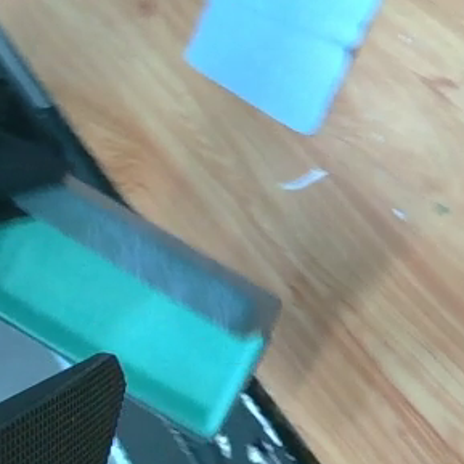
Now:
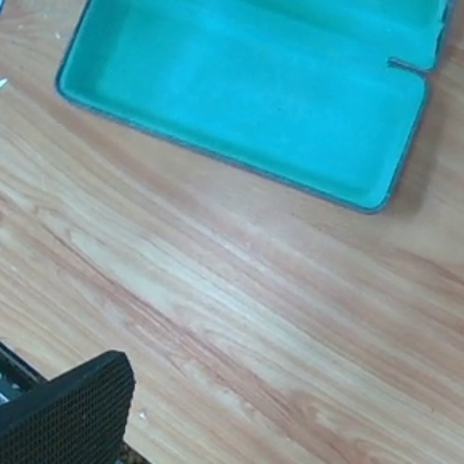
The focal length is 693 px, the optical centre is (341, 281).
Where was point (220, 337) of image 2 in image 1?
out of view
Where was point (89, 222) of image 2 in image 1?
[379, 323]
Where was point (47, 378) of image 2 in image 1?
[319, 459]
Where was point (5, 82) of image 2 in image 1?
[323, 173]
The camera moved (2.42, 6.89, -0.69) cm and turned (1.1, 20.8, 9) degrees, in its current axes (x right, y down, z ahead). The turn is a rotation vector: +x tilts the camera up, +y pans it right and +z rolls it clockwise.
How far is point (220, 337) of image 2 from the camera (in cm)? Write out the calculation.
Match in image 1: out of view, so can't triangulate
Depth: about 34.9 cm
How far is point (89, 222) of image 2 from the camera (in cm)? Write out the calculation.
Match in image 1: (379, 323)
Lens distortion: small
Corrected for the turn = (379, 323) rotated by (-1.1, -20.8, -9) degrees = (129, 352)
Parallax in y = 352 - 222 = 130 px
Pixels from centre = 352 - 281 = 71 px
Depth = (focal length * move down - pixels from centre * move ahead) / parallax = (693 * 6.89 - 71 * (-0.69)) / 130 = (4774.77 - (-48.99)) / 130 = 4823.76 / 130 = 37.1 cm
